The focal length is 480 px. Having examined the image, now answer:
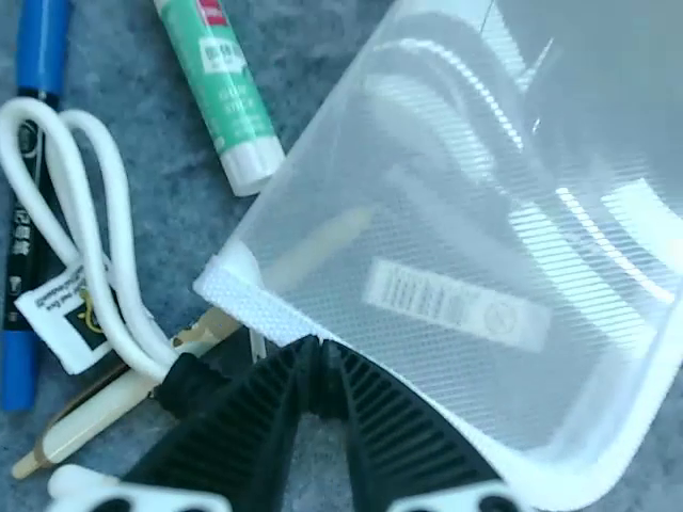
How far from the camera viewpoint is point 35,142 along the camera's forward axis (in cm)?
15.9

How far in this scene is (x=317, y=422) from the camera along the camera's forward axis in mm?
165

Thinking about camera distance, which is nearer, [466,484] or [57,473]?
[466,484]

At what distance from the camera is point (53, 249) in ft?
0.521

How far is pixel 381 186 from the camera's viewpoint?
163 mm

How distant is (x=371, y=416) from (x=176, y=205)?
10.4 centimetres

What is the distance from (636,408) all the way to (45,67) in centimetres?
22.0

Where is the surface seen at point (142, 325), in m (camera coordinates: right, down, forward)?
(-0.066, 0.022, 0.151)

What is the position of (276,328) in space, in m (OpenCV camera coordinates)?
(-0.022, 0.020, 0.137)

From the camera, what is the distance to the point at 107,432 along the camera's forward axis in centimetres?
16.0

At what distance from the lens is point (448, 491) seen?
0.078 meters

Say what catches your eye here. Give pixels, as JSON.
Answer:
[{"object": "black cable plug", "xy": [191, 378]}]

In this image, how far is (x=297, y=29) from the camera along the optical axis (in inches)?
6.37

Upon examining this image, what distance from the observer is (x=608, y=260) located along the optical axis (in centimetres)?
16.1

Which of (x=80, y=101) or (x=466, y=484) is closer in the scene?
(x=466, y=484)

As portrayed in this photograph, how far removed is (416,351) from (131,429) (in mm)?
98

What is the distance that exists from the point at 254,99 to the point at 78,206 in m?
0.064
